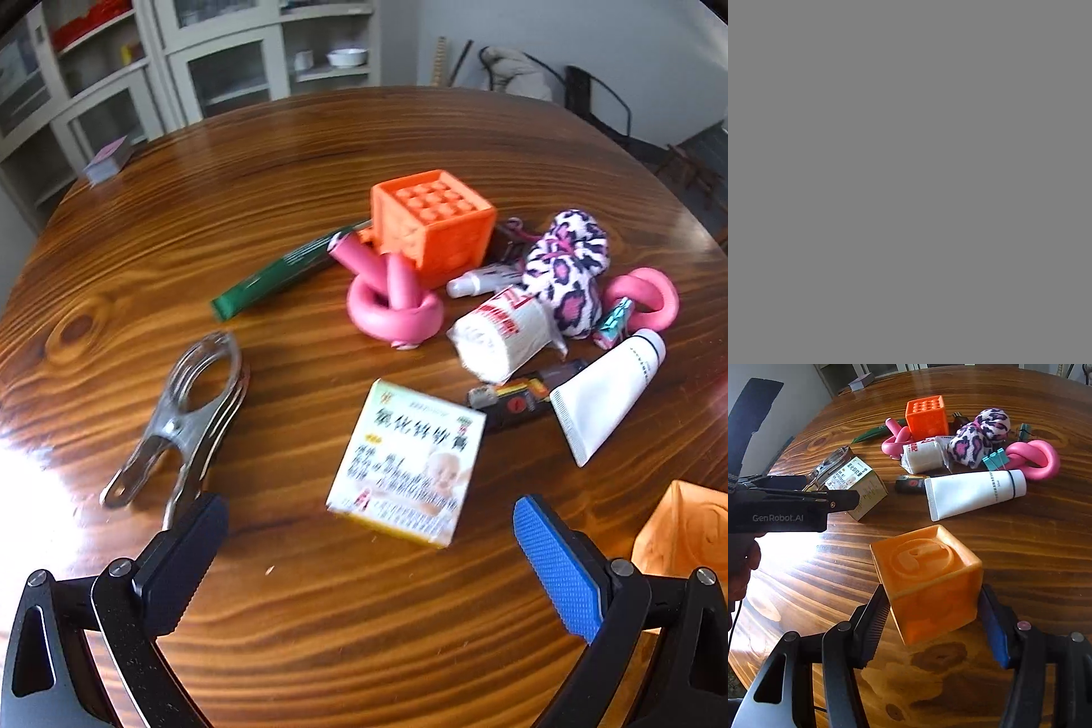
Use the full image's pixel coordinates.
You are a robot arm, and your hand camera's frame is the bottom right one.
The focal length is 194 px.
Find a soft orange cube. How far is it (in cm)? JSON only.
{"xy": [928, 576], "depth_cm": 10.5}
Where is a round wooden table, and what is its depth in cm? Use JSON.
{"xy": [1079, 544], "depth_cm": 15.3}
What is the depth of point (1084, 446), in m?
0.207
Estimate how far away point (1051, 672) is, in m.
0.111
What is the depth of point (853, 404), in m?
0.420
